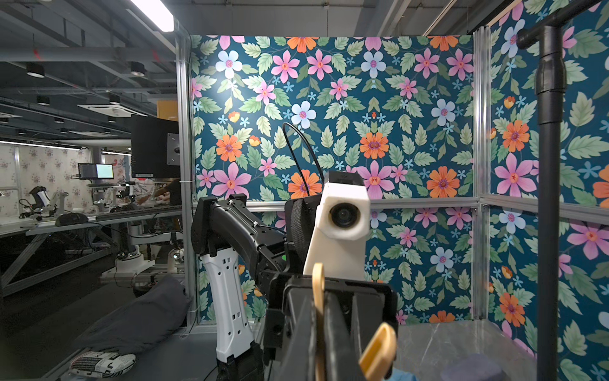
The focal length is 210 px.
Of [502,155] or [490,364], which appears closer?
[490,364]

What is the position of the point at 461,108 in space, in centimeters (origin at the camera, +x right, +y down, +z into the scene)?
(51.6, -25.4, 75.1)

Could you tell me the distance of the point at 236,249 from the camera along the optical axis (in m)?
0.359

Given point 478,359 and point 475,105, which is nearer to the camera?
point 478,359

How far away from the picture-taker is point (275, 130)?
2.360 feet

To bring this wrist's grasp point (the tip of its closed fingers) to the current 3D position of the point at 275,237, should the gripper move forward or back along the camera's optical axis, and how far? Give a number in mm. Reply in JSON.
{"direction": "forward", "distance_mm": 258}

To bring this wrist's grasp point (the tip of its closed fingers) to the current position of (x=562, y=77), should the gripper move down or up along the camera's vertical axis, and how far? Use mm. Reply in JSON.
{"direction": "up", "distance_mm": 194}

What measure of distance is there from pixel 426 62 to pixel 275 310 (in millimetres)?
865

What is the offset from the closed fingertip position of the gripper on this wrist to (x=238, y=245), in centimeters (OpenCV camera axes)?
(-12.7, 4.1, 25.8)

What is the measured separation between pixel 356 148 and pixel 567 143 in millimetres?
514

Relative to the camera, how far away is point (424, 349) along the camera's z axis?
2.074 ft

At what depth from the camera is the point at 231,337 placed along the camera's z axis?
0.432m

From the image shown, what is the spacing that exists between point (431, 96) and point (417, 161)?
21.4cm

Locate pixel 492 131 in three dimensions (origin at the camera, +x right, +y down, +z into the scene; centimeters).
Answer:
(60.2, -17.0, 72.6)

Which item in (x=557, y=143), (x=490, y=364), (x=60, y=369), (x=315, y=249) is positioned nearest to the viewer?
(x=315, y=249)

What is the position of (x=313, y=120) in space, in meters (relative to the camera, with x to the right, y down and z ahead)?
(-0.004, -0.206, 0.726)

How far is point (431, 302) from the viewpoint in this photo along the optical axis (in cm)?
79.1

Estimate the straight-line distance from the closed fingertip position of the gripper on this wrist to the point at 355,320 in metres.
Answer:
0.060

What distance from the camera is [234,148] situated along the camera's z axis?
2.343 feet

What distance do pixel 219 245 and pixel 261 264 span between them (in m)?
0.186

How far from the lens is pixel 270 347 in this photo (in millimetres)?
148

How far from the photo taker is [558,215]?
309 mm

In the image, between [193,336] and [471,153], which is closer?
[193,336]

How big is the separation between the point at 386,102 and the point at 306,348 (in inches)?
30.74

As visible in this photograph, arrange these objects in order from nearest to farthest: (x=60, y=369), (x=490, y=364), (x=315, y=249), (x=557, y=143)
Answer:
1. (x=315, y=249)
2. (x=557, y=143)
3. (x=490, y=364)
4. (x=60, y=369)

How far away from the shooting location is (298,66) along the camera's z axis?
0.715m

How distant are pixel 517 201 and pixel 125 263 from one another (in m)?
1.657
